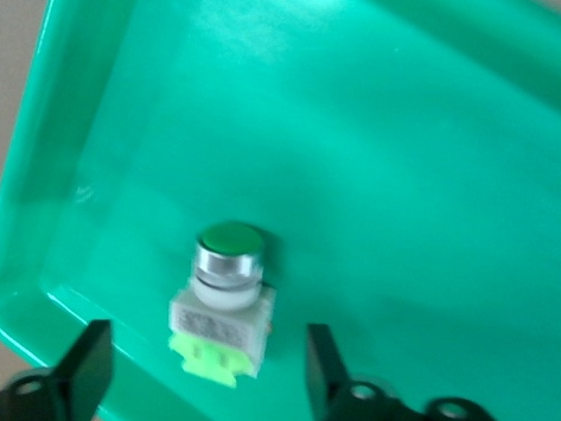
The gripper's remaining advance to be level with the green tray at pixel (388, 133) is 0.7cm.
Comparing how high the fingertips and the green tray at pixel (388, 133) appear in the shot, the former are lower.
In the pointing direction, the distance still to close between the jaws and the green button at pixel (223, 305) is 2.1cm.
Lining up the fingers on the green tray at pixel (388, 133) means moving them 6.4cm right and 8.1cm up.
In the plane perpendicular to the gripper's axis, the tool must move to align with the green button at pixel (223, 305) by 0.5cm right and 1.3cm up.
